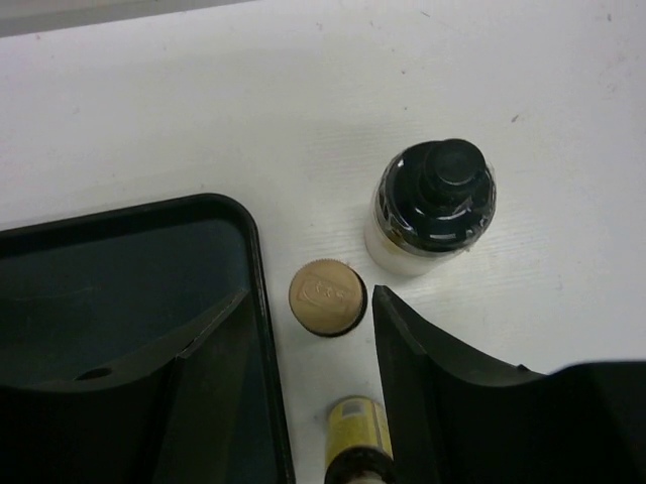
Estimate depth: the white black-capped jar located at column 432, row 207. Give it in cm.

Around 18.4cm.

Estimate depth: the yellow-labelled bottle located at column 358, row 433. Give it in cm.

Around 20.6cm.

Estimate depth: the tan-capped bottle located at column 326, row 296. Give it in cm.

Around 13.9cm.

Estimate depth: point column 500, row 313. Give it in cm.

Around 29.0cm.

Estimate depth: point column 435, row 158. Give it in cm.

Around 16.5cm.

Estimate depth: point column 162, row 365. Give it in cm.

Around 7.8cm.

